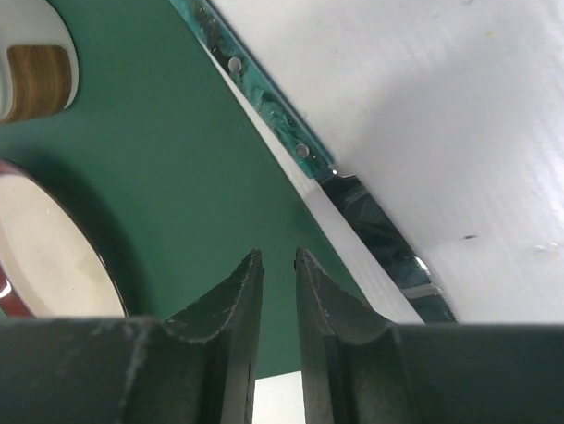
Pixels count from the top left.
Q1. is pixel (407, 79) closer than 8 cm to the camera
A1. no

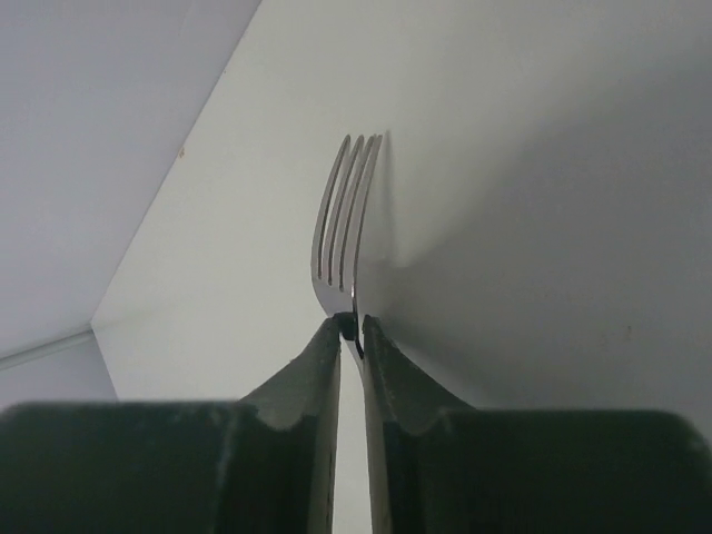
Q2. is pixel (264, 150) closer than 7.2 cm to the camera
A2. no

